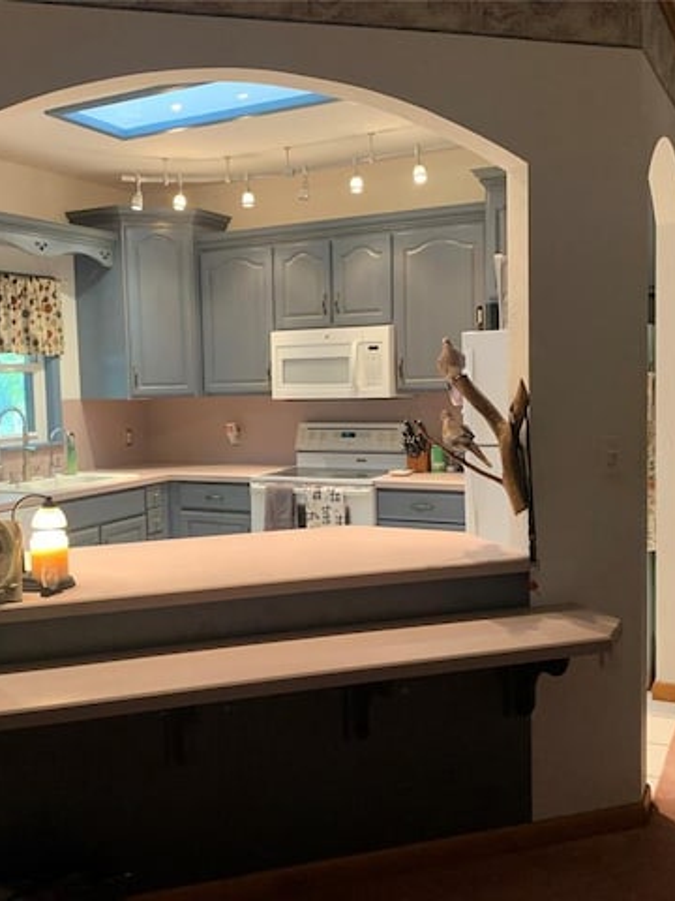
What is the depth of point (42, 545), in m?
2.303
